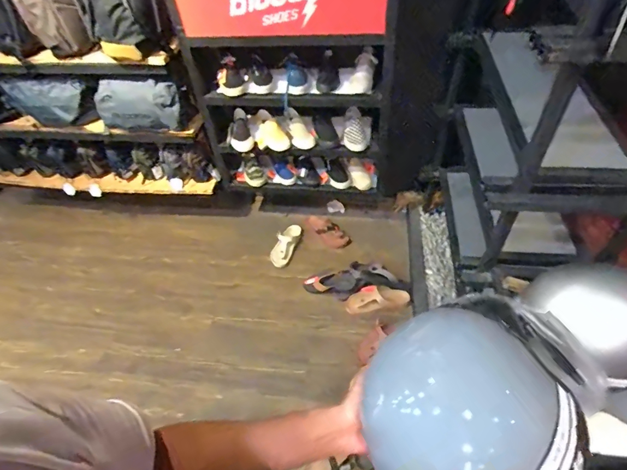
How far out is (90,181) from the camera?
2040mm

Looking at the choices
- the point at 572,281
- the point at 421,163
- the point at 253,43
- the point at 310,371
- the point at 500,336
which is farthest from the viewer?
the point at 421,163

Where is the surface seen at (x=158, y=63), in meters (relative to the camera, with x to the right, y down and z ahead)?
(-0.601, -0.662, 1.502)

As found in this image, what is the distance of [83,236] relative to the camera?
2.17 metres

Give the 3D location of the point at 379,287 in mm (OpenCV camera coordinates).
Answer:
(300, 238, 1772)

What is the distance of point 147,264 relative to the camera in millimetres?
2029

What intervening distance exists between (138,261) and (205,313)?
502mm

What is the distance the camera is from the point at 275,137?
69.68 inches

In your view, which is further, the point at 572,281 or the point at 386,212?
the point at 386,212

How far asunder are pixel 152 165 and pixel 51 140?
0.59 meters

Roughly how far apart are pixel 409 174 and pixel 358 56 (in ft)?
2.28

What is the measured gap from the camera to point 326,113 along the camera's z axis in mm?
1671

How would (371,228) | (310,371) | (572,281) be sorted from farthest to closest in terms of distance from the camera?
(371,228) → (310,371) → (572,281)

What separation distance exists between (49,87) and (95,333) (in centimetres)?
115.4

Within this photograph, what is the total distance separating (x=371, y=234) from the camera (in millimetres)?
2154

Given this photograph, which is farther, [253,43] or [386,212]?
[386,212]

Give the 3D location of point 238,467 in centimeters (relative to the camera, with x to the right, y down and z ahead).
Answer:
(-9.3, 28.9, 48.2)

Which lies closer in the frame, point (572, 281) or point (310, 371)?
point (572, 281)

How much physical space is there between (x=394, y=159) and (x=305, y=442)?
1.61 m

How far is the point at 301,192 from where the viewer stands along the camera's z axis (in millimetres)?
2121

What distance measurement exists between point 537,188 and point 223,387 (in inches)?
54.17

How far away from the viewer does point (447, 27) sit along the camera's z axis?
55.96 inches

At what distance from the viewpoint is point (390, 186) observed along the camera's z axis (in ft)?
6.72
